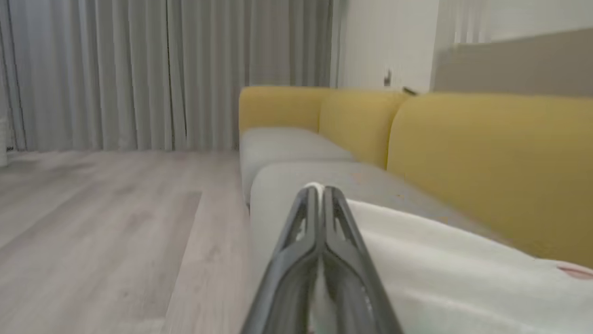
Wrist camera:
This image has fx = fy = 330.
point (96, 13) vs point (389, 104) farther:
point (96, 13)
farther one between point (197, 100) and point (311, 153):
point (197, 100)
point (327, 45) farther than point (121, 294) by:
2.30 m
